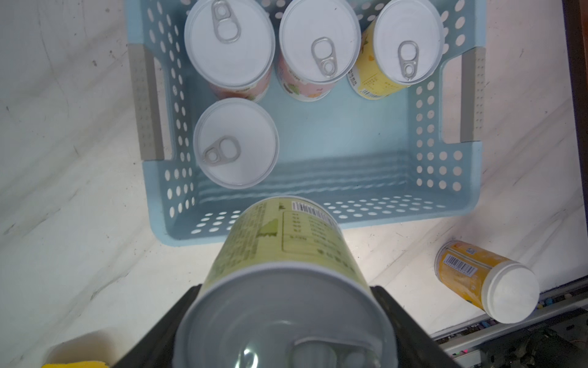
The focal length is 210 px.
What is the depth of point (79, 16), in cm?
21.3
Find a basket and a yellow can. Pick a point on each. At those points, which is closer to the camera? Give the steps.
Basket: pixel (366, 159), depth ≈ 26.8 cm
Yellow can: pixel (488, 279), depth ≈ 23.0 cm
Depths: 23.0 < 26.8
Closer: yellow can
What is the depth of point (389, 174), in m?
0.273
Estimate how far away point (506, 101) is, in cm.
29.2
